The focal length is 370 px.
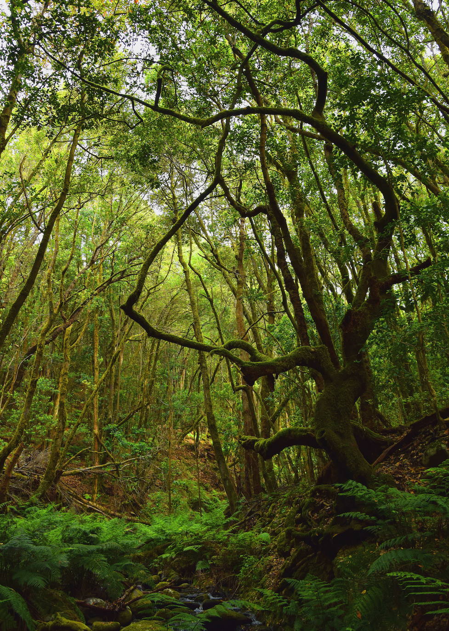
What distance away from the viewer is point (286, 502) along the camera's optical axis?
8.12 metres

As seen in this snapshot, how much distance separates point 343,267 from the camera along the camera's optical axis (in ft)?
27.7

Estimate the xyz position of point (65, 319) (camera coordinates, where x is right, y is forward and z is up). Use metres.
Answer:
(-4.52, 10.56, -0.11)

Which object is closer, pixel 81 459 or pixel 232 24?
pixel 232 24

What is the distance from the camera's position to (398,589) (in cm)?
313

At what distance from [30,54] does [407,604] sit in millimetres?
8872

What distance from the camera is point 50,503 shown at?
9391 millimetres

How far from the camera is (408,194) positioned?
14.3m

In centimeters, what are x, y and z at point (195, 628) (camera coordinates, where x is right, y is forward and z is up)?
(-32, 409, -345)

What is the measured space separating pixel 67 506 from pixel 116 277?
322 inches

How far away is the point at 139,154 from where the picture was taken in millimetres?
8344

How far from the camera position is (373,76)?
5527 mm

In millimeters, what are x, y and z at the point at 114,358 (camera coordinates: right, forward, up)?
(-4066, 13703, -1601)

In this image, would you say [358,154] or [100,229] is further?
[100,229]

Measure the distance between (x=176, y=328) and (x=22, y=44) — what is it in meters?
18.3

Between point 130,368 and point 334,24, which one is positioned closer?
point 334,24

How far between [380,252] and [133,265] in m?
10.5

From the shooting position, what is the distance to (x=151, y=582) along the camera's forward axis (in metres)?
6.92

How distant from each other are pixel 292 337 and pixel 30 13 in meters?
8.43

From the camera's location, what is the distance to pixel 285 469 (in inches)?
557

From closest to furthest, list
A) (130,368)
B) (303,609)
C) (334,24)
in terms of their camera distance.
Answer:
(303,609) → (334,24) → (130,368)

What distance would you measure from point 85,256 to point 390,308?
15.3 m

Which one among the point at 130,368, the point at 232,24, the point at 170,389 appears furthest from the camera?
the point at 130,368
